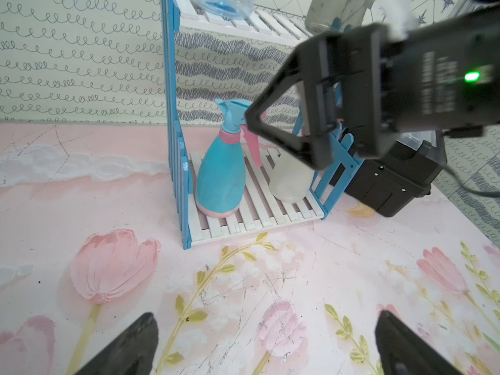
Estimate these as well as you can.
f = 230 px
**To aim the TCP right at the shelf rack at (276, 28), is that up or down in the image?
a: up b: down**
a

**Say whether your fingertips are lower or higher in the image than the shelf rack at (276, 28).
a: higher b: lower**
b

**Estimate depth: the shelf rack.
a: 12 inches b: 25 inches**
a

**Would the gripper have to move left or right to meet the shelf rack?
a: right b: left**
a

